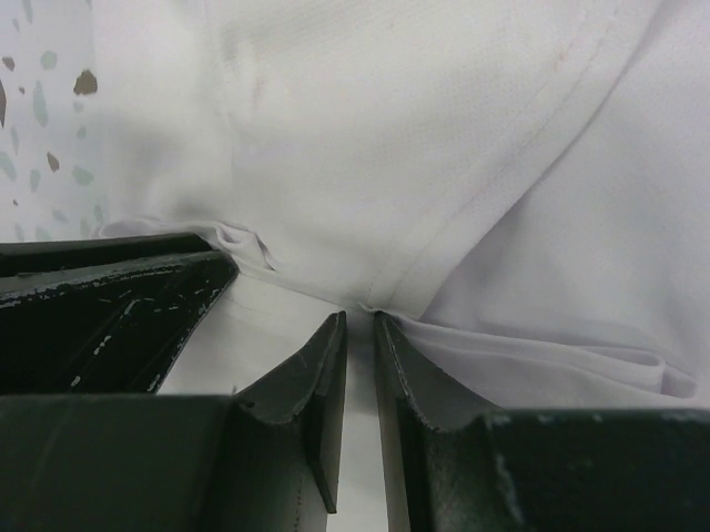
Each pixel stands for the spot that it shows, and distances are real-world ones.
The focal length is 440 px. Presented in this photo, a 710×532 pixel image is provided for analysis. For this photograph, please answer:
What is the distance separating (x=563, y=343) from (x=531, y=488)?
103 millimetres

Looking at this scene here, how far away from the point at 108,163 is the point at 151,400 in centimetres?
20.3

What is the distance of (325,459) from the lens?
3.02 inches

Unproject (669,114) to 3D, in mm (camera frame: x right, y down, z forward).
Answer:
(72, -37, 102)

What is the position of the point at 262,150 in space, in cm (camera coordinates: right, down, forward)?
(-3.5, -4.3, 15.1)

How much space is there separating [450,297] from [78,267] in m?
0.127

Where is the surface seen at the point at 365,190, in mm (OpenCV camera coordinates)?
(1, -26, 136)

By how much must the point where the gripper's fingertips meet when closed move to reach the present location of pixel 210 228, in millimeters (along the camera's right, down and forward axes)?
(-59, -35, 22)

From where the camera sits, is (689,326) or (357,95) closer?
(689,326)

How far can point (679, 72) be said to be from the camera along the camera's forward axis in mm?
99

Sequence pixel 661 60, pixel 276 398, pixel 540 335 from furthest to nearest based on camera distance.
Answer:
pixel 540 335, pixel 661 60, pixel 276 398

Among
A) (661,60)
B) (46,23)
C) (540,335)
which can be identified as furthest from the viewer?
(46,23)

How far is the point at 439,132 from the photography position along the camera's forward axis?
0.123 m

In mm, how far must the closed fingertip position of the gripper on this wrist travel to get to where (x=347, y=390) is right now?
28

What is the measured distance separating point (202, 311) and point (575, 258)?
123 millimetres

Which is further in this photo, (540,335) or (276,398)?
(540,335)

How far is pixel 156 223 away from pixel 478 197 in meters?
0.137

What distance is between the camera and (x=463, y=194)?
124 mm

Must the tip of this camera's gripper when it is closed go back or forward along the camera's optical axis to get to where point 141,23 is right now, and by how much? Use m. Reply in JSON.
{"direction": "forward", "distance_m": 0.025}

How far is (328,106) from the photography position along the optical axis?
0.447ft

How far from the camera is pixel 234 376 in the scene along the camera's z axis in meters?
0.185

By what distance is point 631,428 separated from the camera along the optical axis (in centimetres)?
3.2

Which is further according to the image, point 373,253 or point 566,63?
point 373,253

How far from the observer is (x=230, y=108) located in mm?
157

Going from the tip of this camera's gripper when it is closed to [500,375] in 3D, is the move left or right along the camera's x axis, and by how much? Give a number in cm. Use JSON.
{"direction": "right", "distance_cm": 4.2}

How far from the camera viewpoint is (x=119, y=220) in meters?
0.201

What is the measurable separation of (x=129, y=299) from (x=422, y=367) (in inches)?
3.79
